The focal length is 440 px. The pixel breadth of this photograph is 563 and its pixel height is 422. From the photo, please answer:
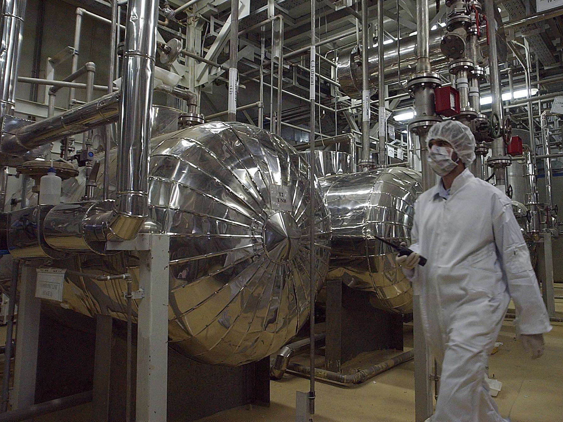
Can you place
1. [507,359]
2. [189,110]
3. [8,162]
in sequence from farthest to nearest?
[507,359] > [189,110] > [8,162]

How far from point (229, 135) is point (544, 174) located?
386 inches

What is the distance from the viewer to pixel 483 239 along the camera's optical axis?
1616mm

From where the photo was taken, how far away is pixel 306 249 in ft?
6.92

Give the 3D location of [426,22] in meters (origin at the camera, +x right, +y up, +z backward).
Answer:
(0.74, 0.96, -2.22)

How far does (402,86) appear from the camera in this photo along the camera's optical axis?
4.12 m

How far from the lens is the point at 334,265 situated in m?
3.15

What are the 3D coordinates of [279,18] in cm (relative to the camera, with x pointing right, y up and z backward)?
(-2, 173, -393)

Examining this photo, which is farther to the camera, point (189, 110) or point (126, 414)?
point (189, 110)

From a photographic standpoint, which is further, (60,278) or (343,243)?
(343,243)

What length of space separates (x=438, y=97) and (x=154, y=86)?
4.38 feet

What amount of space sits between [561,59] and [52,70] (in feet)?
24.4

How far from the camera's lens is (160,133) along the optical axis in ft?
8.78

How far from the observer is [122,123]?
1.47m

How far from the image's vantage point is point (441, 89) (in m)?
2.12

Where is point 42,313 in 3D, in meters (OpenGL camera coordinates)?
(-1.26, -0.54, -2.34)

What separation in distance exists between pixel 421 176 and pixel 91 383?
2645 mm

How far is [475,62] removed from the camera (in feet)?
8.32

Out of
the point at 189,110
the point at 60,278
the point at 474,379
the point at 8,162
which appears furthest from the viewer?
the point at 189,110

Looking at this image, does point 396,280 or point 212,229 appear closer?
point 212,229

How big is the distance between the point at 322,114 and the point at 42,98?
367 cm

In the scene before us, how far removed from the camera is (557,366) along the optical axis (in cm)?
338

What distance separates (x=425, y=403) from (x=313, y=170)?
4.00ft
